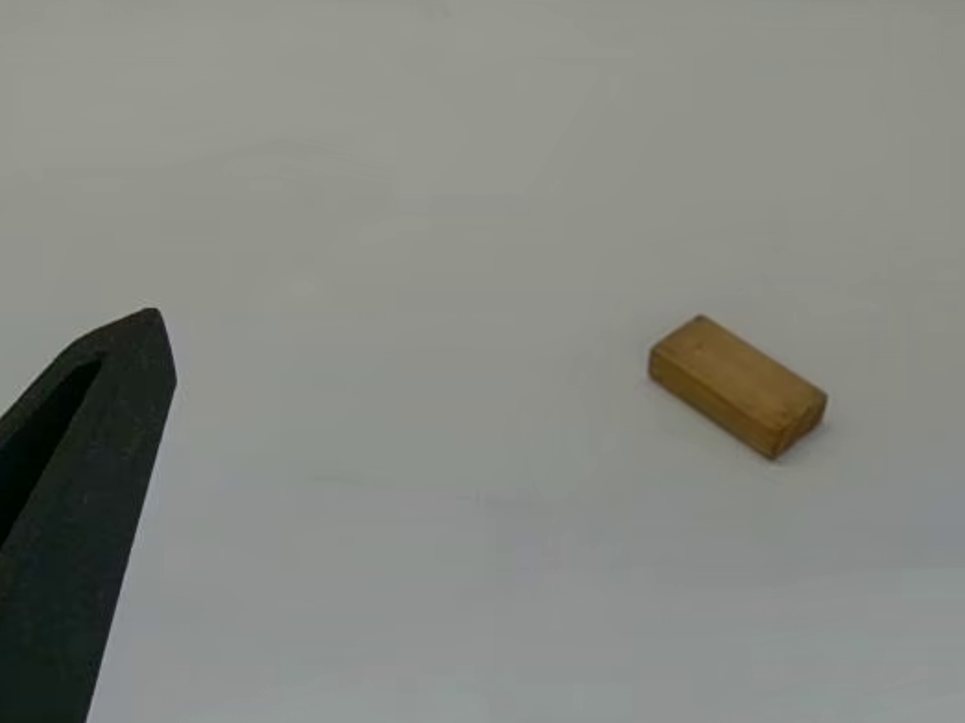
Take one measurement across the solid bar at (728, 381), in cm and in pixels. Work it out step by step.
True span ≈ 6.1 cm
Endpoints: (663, 338), (808, 435)
Span in pixels = sqrt((808 - 663)^2 + (435 - 338)^2) = 174 px
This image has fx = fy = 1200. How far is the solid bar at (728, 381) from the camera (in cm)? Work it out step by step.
Depth = focal length * true span / span in pixels = 1200 * 6.1 / 174 = 42.1 cm
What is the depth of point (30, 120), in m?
0.56
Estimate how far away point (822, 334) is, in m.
0.44
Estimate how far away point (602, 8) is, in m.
0.64
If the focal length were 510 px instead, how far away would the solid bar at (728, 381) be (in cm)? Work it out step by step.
Depth = focal length * true span / span in pixels = 510 * 6.1 / 174 = 17.9 cm
